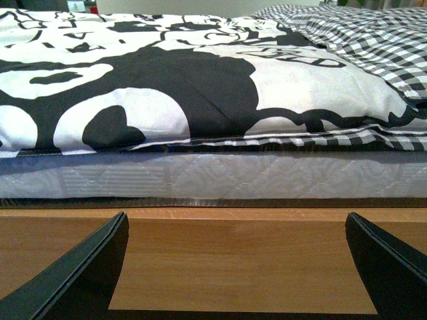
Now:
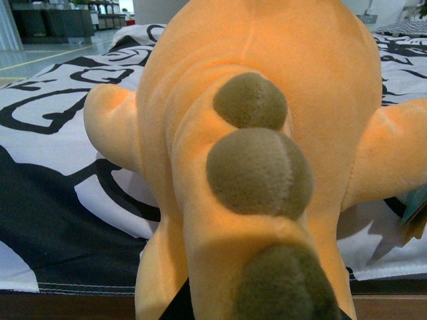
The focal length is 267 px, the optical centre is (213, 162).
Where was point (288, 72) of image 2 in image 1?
out of view
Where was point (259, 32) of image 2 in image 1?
out of view
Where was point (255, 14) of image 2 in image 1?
out of view
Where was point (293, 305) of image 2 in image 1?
on the gripper
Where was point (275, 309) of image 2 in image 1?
on the gripper
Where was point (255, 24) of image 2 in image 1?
out of view
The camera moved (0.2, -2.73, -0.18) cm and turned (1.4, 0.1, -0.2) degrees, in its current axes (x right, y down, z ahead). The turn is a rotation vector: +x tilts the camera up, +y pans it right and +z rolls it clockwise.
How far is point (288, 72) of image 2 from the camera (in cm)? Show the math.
In image 1: out of view, so can't triangulate
Estimated depth ≈ 8.8 cm
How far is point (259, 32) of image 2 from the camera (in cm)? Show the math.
In image 1: out of view, so can't triangulate
Estimated depth ≈ 9.3 cm
